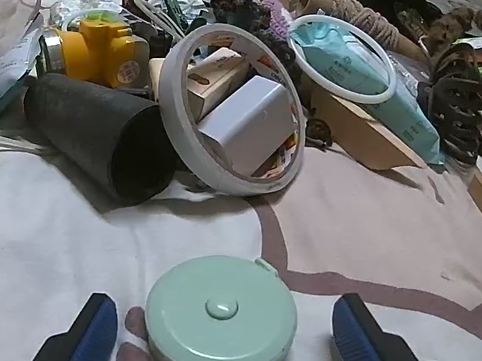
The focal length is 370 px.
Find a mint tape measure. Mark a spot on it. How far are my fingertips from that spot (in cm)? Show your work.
Where the fingertips would meet: pixel (221, 301), depth: about 13.1 cm
Mint tape measure: pixel (221, 323), depth: about 10.6 cm
Forward = object depth - fingertip depth = 10.6 - 13.1 = -2.5 cm
Right of the fingertips: about 0.0 cm
Down from the fingertips: about 0.1 cm
Total distance = sqrt(forward^2 + right^2 + down^2) = sqrt((-2.5)^2 + 0.0^2 + 0.1^2) = 2.5 cm
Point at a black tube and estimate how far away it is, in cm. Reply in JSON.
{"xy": [101, 135], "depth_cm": 14.3}
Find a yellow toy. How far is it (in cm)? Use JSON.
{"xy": [98, 48], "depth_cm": 22.1}
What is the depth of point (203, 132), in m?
0.17
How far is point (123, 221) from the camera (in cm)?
14.9
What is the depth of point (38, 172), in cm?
16.0
